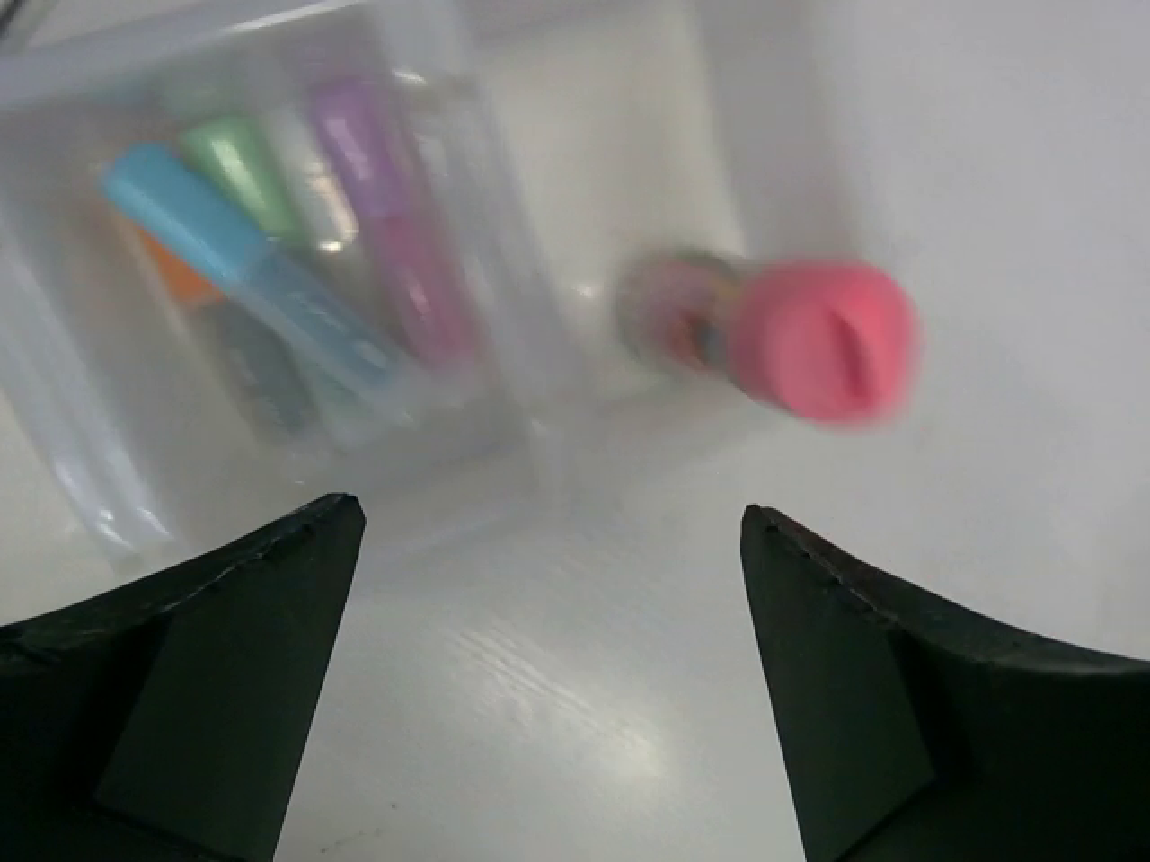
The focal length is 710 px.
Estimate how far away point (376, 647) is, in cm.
30.3
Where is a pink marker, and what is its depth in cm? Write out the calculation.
Position in the image: (816, 336)
Edges: (764, 401), (772, 266)
Size in pixels = sqrt((772 - 764)^2 + (401 - 266)^2) = 135 px
Real size ≈ 3.5 cm
Distance from the camera = focal length * real size / size in pixels = 710 * 3.5 / 135 = 18.4 cm
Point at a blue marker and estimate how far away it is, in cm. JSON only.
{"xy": [150, 184], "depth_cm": 21.4}
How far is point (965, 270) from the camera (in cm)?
33.3
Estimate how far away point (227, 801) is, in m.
0.096
